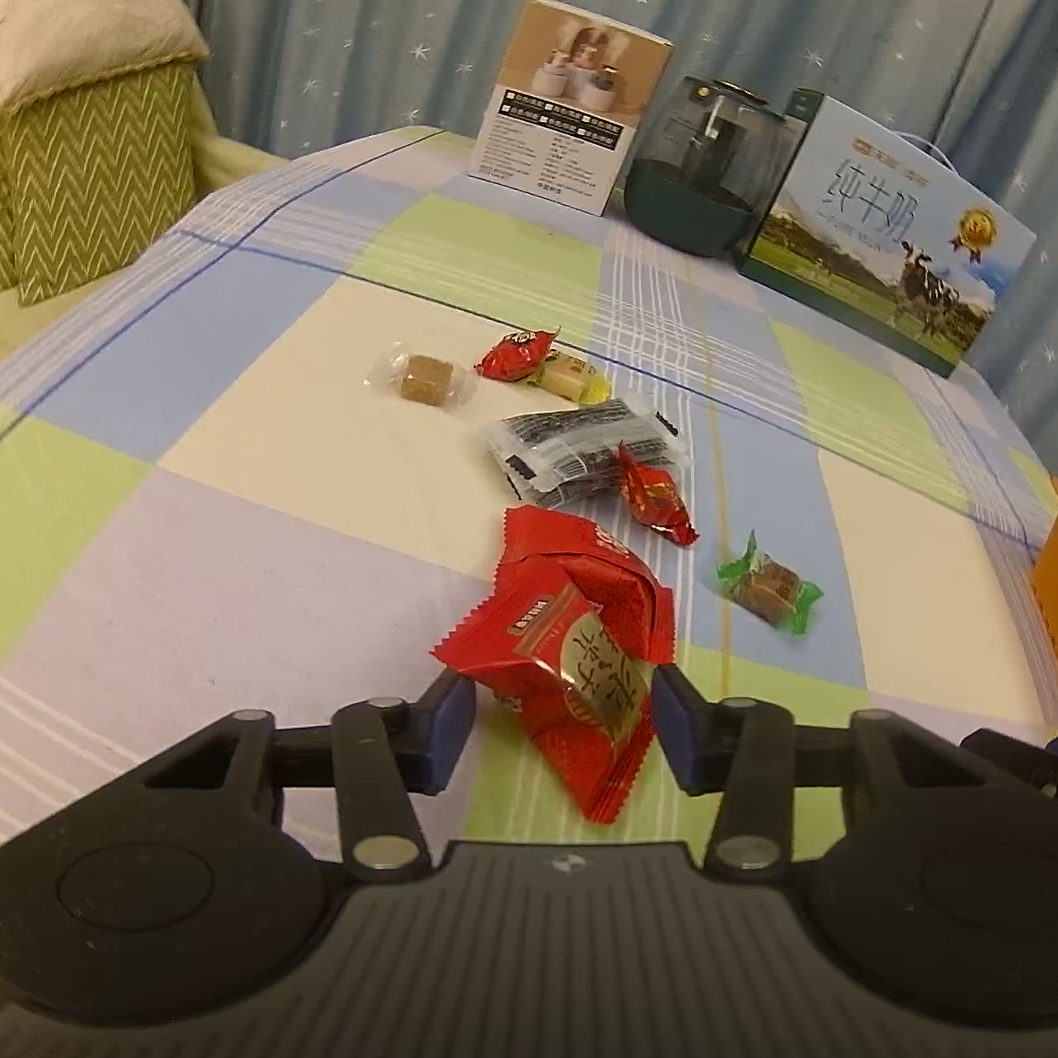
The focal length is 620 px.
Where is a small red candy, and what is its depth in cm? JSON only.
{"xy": [655, 498], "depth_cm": 23.3}
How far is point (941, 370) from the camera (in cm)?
57.4
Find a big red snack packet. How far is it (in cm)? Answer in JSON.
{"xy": [575, 647], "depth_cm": 15.9}
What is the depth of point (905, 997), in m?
0.036
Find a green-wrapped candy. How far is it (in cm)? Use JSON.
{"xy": [770, 584], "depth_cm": 23.6}
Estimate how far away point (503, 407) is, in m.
0.277
